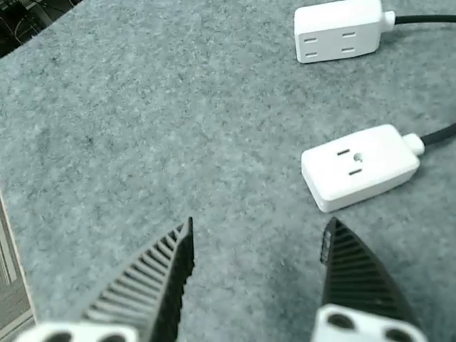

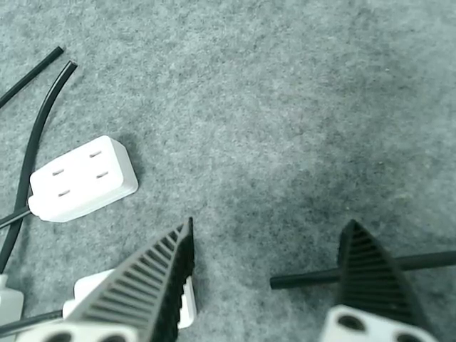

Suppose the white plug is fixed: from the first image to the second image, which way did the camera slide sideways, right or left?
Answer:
right
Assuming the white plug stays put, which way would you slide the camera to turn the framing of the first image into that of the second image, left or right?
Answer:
right
